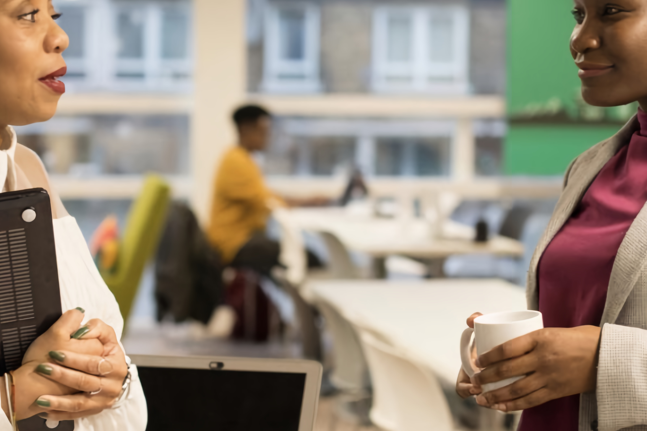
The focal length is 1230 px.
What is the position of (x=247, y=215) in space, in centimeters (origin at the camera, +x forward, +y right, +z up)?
(754, -47, 0)

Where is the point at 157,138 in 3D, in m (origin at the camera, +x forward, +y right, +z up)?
(9.35, -1.26, 0.58)

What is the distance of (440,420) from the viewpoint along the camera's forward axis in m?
2.98

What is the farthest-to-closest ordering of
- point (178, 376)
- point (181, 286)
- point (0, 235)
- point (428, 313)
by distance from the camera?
point (181, 286) > point (428, 313) > point (178, 376) > point (0, 235)

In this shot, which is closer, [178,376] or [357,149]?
[178,376]

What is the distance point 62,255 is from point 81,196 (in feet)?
26.0

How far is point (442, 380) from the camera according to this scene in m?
3.54

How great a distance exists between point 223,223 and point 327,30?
2579 millimetres

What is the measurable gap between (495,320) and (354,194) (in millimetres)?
6855

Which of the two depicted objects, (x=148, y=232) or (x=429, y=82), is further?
(x=429, y=82)

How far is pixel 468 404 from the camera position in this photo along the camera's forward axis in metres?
3.96

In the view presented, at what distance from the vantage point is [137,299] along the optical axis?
8.11 metres

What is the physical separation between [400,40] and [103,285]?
27.7 feet

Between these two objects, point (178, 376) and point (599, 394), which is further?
point (178, 376)

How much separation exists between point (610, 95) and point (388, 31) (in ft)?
27.5

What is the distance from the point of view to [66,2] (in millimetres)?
9103

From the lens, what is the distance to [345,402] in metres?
3.99

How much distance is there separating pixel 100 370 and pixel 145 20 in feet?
27.2

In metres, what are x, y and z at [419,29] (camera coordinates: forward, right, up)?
(9.71, 0.75, 1.45)

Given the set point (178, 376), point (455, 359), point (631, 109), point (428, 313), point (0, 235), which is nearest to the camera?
point (0, 235)

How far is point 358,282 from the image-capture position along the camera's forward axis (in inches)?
196

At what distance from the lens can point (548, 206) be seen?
29.5 feet

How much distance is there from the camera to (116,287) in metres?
5.74
